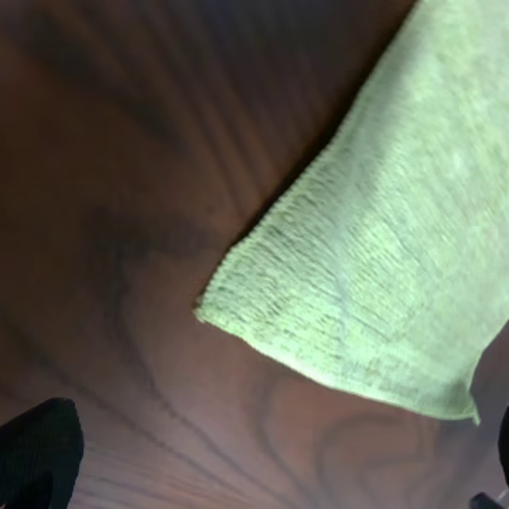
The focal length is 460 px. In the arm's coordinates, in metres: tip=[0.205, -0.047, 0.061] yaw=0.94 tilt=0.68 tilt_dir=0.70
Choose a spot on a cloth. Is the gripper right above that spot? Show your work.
Cloth: at (381, 275)
Spot straight below the gripper: (131, 251)
Error right in the picture ≈ 0.121 m
Error up in the picture ≈ -0.061 m
Picture right, in the arm's axes = (cos(yaw), sin(yaw)) = (cos(0.94), sin(0.94)) = (0.590, 0.808)
Picture up, in the arm's axes = (-sin(yaw), cos(yaw)) = (-0.808, 0.590)
Move = error right * picture right + error up * picture up = 0.121 * (0.590, 0.808) + (-0.061) * (-0.808, 0.590) = (0.121, 0.062) m
Target = tip + move = (0.205, -0.047) + (0.121, 0.062) = (0.326, 0.015) m
Distance to move = sqrt(0.121^2 + 0.062^2) = 0.136 m
Lined up (within 0.02 m)? 0.136 >= 0.02, so no
